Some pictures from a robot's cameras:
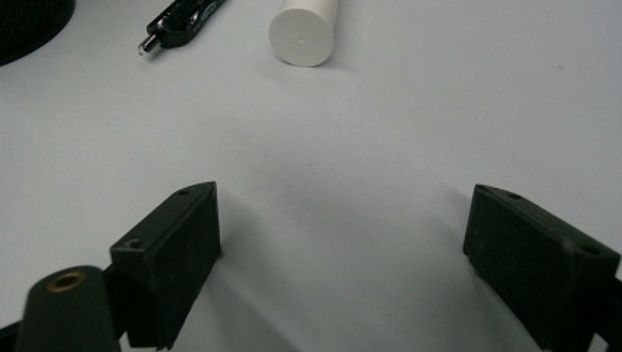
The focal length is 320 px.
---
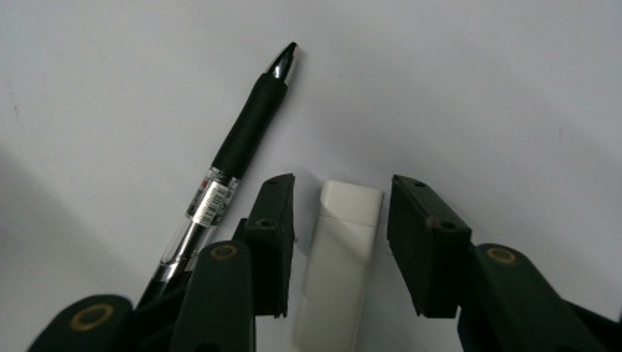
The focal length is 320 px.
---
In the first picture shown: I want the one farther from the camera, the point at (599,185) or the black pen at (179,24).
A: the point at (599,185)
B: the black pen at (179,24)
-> B
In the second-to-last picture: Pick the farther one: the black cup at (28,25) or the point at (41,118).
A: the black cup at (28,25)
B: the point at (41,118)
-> A
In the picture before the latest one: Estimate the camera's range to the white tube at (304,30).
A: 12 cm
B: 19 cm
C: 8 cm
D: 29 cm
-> A
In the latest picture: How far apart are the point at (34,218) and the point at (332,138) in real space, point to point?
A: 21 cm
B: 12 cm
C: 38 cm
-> B
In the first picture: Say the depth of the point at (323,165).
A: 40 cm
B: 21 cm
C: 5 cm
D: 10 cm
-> D
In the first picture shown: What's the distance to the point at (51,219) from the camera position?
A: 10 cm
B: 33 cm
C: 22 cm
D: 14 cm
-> A
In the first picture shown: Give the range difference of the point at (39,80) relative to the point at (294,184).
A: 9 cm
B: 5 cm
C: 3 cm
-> C
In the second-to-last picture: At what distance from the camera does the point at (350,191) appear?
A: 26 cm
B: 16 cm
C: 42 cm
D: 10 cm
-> D
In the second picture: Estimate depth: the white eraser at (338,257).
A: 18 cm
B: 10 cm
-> B
